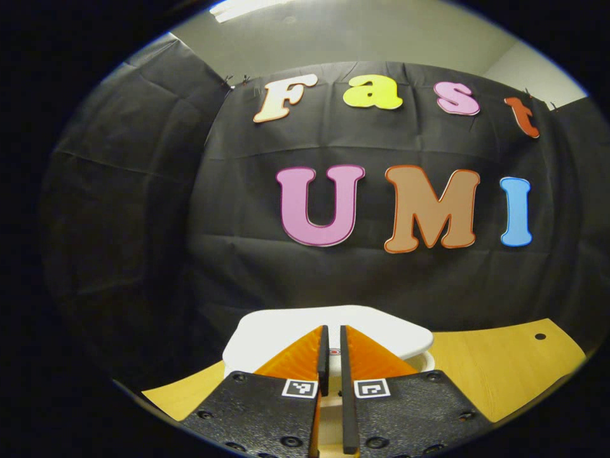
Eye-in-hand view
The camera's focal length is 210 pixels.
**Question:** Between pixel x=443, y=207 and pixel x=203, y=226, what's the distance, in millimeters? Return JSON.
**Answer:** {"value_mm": 888}

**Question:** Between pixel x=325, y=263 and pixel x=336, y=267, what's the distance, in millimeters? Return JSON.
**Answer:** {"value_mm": 41}

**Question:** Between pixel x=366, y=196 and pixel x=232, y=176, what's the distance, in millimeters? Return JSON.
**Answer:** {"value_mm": 534}

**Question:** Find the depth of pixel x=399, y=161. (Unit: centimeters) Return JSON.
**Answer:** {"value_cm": 55.8}

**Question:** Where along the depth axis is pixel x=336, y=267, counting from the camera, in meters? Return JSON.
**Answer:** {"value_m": 0.642}

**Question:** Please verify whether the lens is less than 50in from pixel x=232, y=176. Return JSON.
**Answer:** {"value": true}

